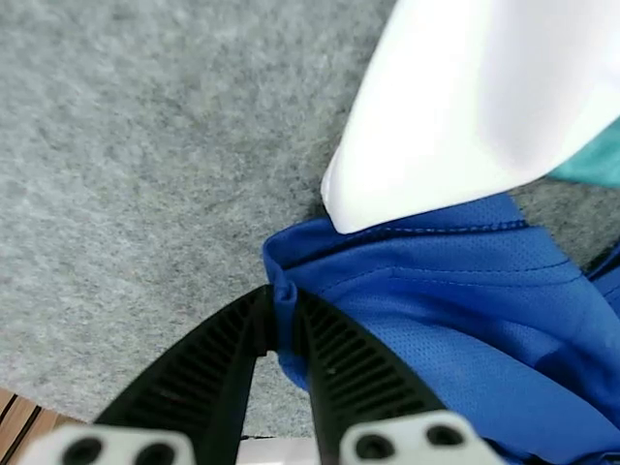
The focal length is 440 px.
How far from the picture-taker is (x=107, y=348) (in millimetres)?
183

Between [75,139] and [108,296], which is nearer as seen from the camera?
[75,139]

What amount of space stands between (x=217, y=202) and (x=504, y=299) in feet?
0.322

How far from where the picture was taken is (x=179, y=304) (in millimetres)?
168

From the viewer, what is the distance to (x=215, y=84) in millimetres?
114

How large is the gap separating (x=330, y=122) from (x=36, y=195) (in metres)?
0.091

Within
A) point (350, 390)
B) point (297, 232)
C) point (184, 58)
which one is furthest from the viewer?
point (297, 232)

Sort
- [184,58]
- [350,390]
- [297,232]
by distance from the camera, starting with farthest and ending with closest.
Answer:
[297,232] → [184,58] → [350,390]

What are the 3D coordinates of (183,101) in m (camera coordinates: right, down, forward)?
(-0.030, -0.033, 0.117)

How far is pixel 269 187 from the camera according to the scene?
0.135 m

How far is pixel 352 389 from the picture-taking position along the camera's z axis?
89mm

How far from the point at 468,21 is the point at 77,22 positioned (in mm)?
88

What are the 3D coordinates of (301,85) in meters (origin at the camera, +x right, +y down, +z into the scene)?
(0.001, -0.037, 0.115)

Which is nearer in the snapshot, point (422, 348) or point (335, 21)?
point (335, 21)

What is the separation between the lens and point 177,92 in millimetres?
115

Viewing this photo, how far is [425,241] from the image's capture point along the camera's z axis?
137 millimetres

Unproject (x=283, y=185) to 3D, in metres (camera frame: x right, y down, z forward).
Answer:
(-0.005, -0.013, 0.135)

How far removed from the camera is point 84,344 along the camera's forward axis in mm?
180

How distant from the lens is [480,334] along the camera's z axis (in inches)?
6.07

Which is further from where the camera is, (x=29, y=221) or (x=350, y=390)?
(x=29, y=221)

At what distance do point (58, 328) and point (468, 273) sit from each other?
6.06 inches

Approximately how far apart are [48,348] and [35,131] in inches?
4.01

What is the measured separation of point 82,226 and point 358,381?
10.1 cm
